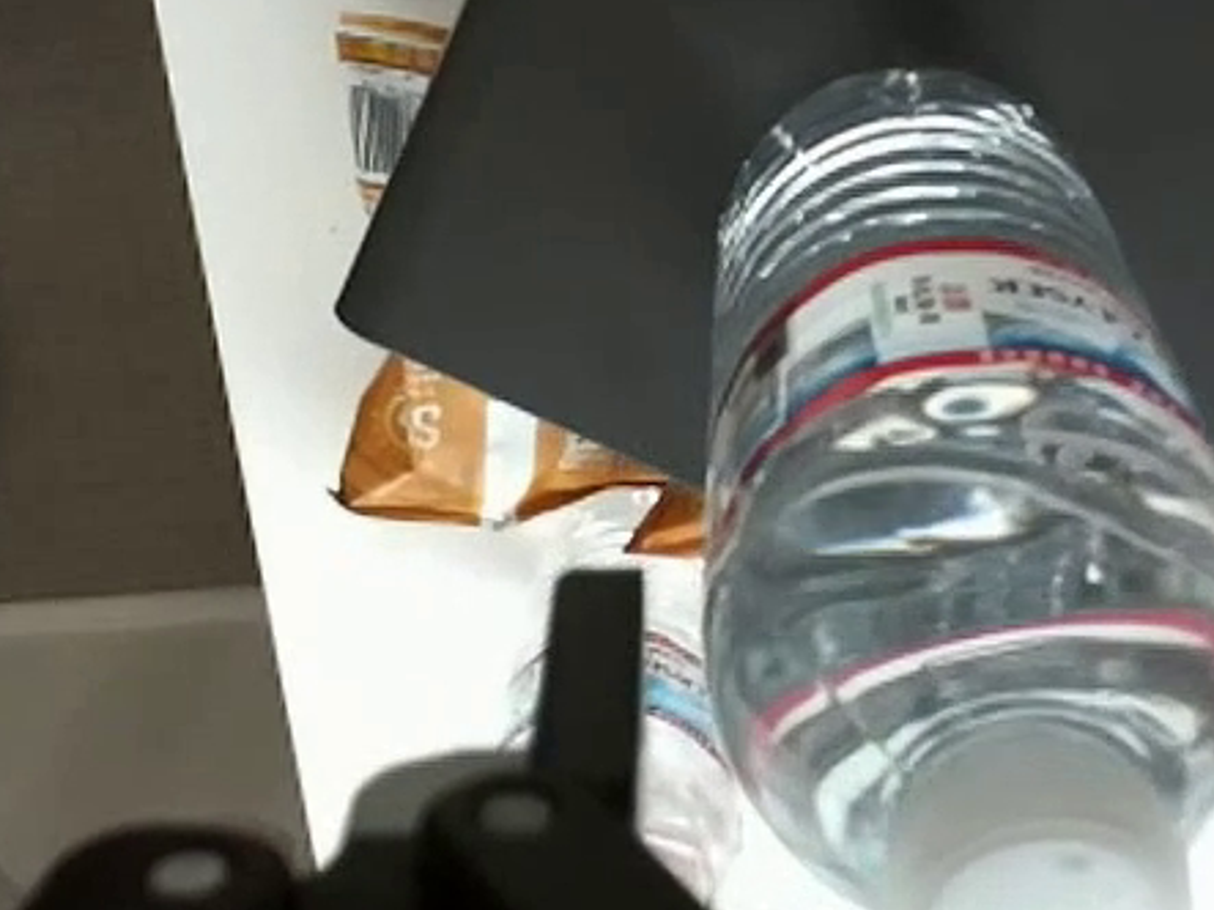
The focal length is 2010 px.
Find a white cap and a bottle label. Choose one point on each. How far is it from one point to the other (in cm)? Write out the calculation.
White cap: at (1039, 867), depth ≈ 19.1 cm
Bottle label: at (979, 319), depth ≈ 24.1 cm
Gap in the image plane ≈ 5.5 cm
Depth gap = 24.1 − 19.1 = 5.0 cm
Total distance = √(gap in the image plane² + depth gap²) = √(5.5² + 5.0²) = 7.4 cm
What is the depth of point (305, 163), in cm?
56.9
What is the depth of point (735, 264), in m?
0.316
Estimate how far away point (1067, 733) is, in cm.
20.0
